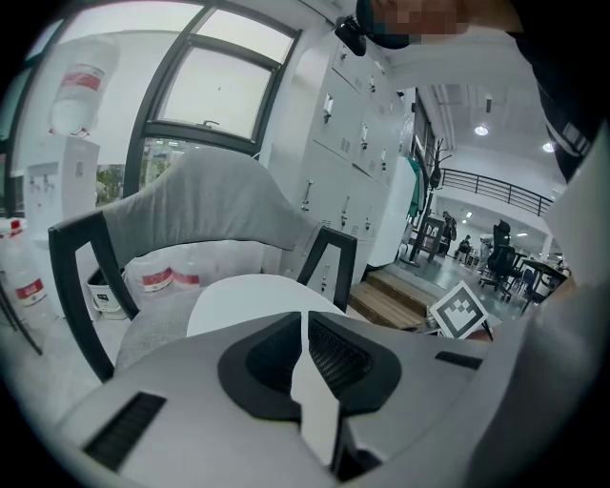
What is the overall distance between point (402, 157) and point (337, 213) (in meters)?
0.916

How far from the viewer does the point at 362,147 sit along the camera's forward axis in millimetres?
756

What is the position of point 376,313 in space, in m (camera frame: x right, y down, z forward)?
(0.541, 0.536, 0.941)

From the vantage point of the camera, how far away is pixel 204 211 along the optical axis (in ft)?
1.150

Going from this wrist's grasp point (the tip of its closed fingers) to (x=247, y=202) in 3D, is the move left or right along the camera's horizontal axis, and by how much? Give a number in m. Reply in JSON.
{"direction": "left", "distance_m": 0.182}

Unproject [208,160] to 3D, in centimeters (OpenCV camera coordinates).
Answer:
(-27.2, -23.0, 33.2)

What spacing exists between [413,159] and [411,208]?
0.733 metres

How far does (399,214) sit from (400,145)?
0.666m

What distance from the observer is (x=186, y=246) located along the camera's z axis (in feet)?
2.015

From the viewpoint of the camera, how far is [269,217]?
17.35 inches

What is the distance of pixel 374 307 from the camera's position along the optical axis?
99.4cm

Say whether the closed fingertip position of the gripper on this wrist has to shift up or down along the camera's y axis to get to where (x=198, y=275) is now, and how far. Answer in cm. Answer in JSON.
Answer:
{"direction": "down", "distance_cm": 12.9}

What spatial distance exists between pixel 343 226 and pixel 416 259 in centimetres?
200.4

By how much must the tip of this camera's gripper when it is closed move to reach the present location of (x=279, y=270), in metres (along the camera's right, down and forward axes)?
(-0.133, 0.094, 0.609)

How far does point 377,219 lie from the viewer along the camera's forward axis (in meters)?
1.139

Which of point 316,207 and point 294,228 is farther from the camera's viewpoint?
point 316,207

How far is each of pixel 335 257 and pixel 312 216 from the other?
1.207 feet

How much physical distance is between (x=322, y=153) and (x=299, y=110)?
31.1 cm

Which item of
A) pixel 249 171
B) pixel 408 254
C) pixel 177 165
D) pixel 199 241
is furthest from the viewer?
pixel 408 254

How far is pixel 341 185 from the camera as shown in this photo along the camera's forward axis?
76.6 cm

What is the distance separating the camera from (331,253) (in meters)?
0.911

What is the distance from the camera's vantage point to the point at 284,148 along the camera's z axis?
723 millimetres

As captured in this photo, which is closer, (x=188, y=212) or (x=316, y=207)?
(x=188, y=212)

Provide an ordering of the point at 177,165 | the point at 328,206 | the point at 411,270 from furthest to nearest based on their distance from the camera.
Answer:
the point at 411,270 > the point at 328,206 > the point at 177,165

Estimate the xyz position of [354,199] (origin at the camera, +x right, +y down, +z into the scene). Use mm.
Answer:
(316, -265, 868)

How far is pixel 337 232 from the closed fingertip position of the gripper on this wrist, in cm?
27.9

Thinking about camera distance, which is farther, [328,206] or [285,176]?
[328,206]
